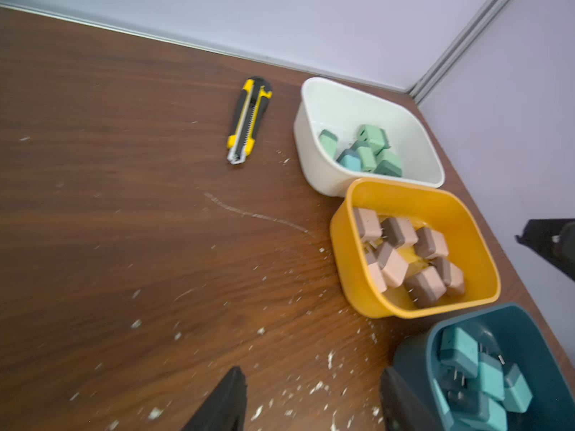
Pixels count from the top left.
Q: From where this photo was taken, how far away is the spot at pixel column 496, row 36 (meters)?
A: I'd estimate 0.519 meters.
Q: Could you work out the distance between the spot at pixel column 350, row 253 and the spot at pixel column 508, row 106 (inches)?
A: Roughly 21.4 inches in a straight line.
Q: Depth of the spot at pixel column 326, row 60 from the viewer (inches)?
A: 20.5 inches.
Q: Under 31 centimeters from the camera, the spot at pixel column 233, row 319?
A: Yes
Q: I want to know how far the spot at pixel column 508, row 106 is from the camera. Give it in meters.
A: It's roughly 0.504 meters from the lens.
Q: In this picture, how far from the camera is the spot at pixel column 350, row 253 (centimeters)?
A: The camera is 26.5 centimeters from the spot at pixel column 350, row 253.
